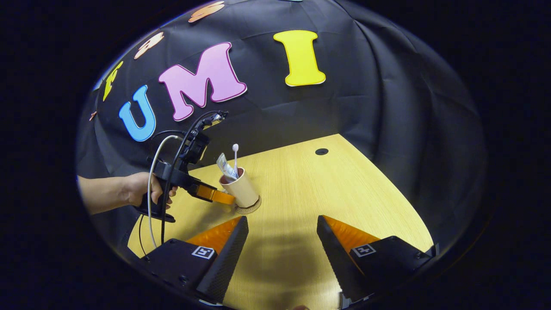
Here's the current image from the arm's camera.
What's the camera depth reading for the round coaster near (249, 209), in cm? Answer in a sentence. I'd estimate 35.8 cm.
From where this photo was taken, how far away is the cup near (243, 191), in cm? Answer in a sentence. It's about 33.8 cm away.
the spot at pixel (292, 132) further than 100 cm from cam
(yes/no) No
Answer this for the image: the spot at pixel (376, 225) closer to the camera than the spot at pixel (348, 98)? (yes/no) Yes
